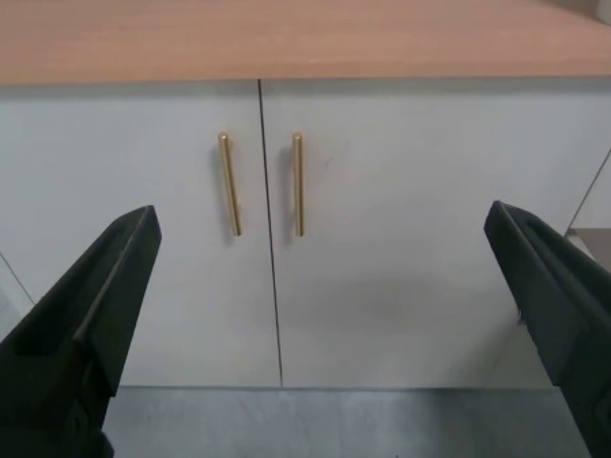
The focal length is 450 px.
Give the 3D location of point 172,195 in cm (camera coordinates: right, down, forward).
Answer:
(-16.5, -4.2, 54.2)

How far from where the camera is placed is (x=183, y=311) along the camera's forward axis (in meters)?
0.704

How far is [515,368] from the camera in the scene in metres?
0.828

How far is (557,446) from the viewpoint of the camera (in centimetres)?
89.5

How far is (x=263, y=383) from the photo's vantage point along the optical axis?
873 millimetres

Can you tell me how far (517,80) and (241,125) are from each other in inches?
11.20

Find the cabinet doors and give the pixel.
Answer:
(260,233)

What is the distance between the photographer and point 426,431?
0.918m

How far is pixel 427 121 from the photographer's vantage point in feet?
1.577

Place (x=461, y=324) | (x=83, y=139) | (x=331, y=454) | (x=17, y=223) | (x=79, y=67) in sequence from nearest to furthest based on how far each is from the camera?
(x=79, y=67) → (x=83, y=139) → (x=17, y=223) → (x=461, y=324) → (x=331, y=454)

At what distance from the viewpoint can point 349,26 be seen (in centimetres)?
50.3

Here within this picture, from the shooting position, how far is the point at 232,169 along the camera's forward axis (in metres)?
0.487

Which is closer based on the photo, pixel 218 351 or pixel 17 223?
pixel 17 223

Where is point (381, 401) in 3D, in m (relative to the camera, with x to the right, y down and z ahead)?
(0.166, 0.380, 0.968)

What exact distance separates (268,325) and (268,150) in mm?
343

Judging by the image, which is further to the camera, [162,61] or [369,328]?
[369,328]

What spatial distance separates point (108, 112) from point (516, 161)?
1.506 feet

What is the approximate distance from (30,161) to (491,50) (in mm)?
517
